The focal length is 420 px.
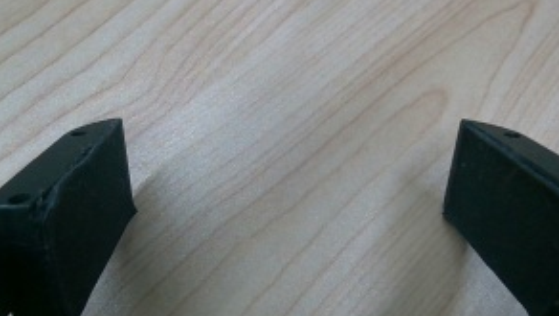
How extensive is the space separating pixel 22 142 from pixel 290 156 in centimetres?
7.2

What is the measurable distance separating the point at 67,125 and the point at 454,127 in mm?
106

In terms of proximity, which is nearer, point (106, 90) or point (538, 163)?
point (538, 163)

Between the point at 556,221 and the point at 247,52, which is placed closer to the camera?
the point at 556,221

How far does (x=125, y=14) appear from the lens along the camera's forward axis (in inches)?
4.99

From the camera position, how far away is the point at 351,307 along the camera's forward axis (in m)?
0.10

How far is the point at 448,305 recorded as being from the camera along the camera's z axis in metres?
0.10

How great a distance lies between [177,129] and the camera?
112mm

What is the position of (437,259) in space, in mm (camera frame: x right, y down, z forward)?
(38, 25, 102)

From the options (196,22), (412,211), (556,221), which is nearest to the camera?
(556,221)

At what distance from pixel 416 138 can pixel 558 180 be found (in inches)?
1.80

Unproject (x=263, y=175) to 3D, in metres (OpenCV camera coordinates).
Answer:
(-0.004, 0.005, 0.108)

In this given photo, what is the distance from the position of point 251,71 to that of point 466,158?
62 millimetres

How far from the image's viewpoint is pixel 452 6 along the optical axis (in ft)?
0.44

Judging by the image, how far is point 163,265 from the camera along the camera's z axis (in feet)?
0.32

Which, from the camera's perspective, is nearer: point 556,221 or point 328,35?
point 556,221

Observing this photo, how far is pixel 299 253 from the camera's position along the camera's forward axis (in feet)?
0.33

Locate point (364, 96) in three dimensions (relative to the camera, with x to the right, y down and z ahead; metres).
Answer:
(0.024, -0.017, 0.119)

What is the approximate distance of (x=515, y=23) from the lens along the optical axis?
0.13m

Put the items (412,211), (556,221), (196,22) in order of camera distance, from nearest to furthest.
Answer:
(556,221) → (412,211) → (196,22)

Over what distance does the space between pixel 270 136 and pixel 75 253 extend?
5.8cm

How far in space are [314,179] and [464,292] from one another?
0.146 feet

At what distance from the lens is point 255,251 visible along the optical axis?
10.1 cm
